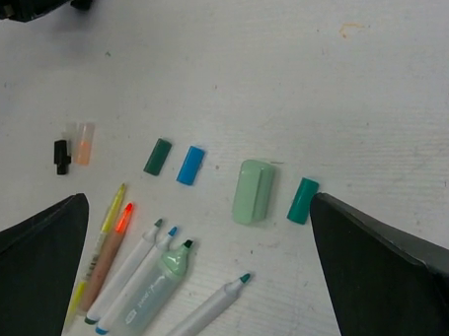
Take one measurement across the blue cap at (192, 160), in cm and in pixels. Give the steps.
Physical span ≈ 3.0 cm
Opposite edges: (183, 184), (198, 148)
Span in the image = √((198 - 183)² + (184 - 148)²) = 39 px
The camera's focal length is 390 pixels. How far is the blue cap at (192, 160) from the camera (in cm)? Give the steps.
Distance from the camera = focal length × physical span / span in the image = 390 × 3.0 / 39 = 30.0 cm
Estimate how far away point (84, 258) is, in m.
0.350
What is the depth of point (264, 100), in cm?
29.4
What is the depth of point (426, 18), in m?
0.251
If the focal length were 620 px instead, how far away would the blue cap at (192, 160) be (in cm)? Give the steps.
Distance from the camera = focal length × physical span / span in the image = 620 × 3.0 / 39 = 47.7 cm
